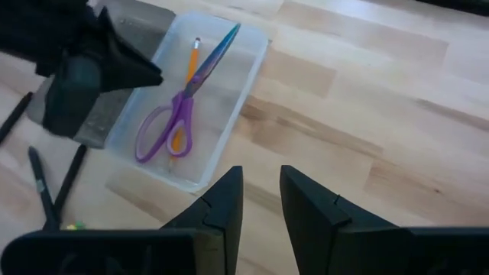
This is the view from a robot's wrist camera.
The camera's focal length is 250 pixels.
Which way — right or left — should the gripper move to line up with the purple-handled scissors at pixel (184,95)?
left

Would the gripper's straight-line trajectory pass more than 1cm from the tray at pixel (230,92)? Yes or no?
Yes

